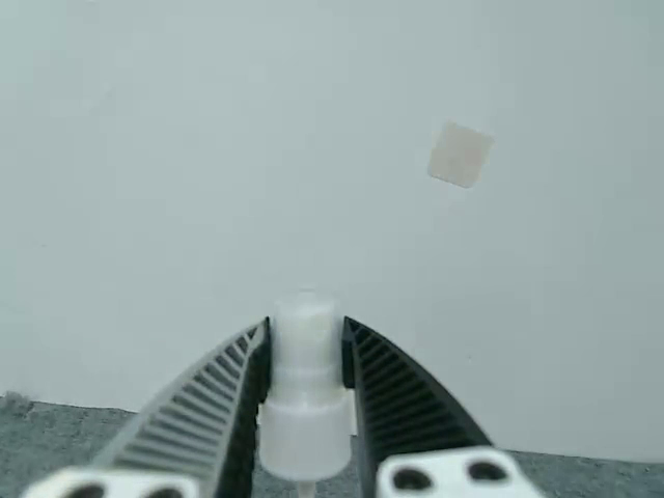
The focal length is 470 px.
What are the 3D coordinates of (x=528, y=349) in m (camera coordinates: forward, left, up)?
(0.590, -0.248, -0.118)

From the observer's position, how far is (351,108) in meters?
0.47

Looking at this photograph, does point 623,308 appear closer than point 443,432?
No

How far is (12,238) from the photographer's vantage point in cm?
45.9

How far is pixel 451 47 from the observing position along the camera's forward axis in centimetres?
46.6

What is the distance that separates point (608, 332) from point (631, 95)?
0.29 metres

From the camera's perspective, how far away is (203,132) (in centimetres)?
45.7

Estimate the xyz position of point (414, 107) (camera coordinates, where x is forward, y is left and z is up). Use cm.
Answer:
(47.9, -8.5, 15.1)

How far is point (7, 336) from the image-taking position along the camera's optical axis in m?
0.48

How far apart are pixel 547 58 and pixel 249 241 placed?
362 millimetres

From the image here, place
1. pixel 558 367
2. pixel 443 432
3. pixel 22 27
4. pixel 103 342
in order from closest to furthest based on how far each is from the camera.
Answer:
pixel 443 432
pixel 22 27
pixel 103 342
pixel 558 367

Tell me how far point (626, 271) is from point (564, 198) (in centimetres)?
13.3

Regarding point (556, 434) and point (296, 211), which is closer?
point (296, 211)

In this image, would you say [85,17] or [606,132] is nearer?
[85,17]

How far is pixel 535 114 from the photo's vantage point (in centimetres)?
50.0

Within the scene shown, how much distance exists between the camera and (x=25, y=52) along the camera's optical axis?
16.29 inches

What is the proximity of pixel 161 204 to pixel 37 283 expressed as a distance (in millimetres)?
149

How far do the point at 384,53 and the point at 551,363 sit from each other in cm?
43.2

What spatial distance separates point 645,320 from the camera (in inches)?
23.74

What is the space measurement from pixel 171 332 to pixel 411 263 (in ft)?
0.90

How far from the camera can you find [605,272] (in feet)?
1.88

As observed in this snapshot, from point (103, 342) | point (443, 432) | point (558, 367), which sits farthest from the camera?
point (558, 367)

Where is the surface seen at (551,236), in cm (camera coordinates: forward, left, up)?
(54.9, -25.7, 2.3)
